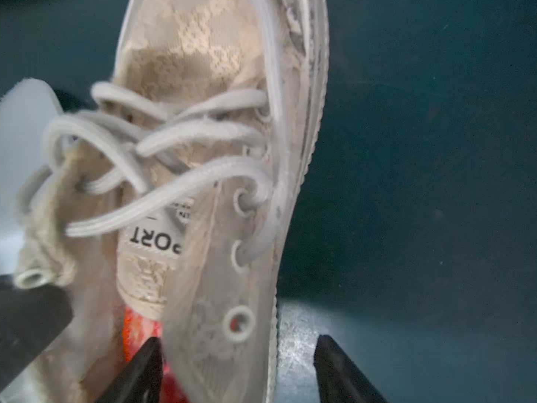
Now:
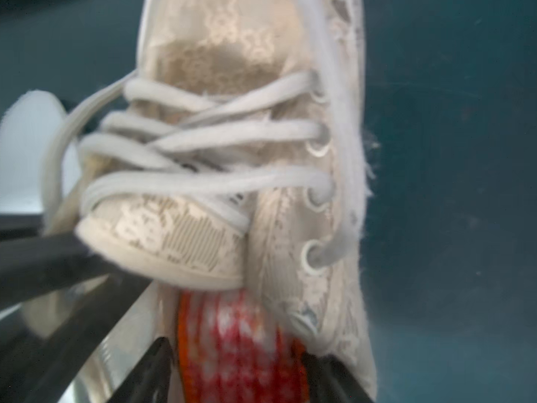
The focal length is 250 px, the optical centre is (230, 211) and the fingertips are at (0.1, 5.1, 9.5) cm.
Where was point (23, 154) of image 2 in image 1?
[17, 138]
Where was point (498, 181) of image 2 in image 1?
[460, 178]
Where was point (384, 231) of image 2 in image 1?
[354, 222]
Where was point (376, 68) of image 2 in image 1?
[351, 68]
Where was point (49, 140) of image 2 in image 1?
[41, 126]
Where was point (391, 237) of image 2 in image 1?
[361, 228]
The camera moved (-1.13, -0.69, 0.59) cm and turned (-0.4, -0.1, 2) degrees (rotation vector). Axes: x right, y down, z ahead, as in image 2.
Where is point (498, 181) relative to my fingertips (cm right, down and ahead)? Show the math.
Match in image 1: (460, 178)
Lens distortion: small
Corrected for the turn = (460, 178) rotated by (0.4, 0.1, -2) degrees = (460, 168)
Disparity in x = 460 - 498 = -38 px
Pixels from centre = 460 - 230 = 230 px
Depth = (focal length * move right - pixels from centre * move ahead) / disparity = (250 * (-1.13) - 230 * 0.59) / (-38) = (-282.5 - 135.7) / (-38) = -418.2 / (-38) = 11.0 cm
Right of the camera = (x - centre x) * depth / focal length = (498 - 230) * 11.0 / 250 = 11.8 cm
Down from the camera = (y - centre y) * depth / focal length = (181 - 211) * 11.0 / 250 = -1.3 cm
From the fingertips = (right, down, depth) - fingertips = (11.8, -1.3, 11.0) - (0.1, 5.1, 9.5) = (11.7, -6.4, 1.5) cm
Between the fingers? no
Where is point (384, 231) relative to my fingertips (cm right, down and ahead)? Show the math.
Match in image 1: (354, 222)
Lens distortion: small
Corrected for the turn = (354, 222) rotated by (0.4, 0.1, -2) degrees = (355, 216)
Disparity in x = 355 - 384 = -29 px
Pixels from centre = 355 - 230 = 125 px
Depth = (focal length * move right - pixels from centre * move ahead) / disparity = (250 * (-1.13) - 125 * 0.59) / (-29) = (-282.5 - 73.75) / (-29) = -356.25 / (-29) = 12.3 cm
Right of the camera = (x - centre x) * depth / focal length = (384 - 230) * 12.3 / 250 = 7.6 cm
Down from the camera = (y - centre y) * depth / focal length = (231 - 211) * 12.3 / 250 = 1.0 cm
From the fingertips = (right, down, depth) - fingertips = (7.6, 1.0, 12.3) - (0.1, 5.1, 9.5) = (7.5, -4.1, 2.8) cm
Between the fingers? no
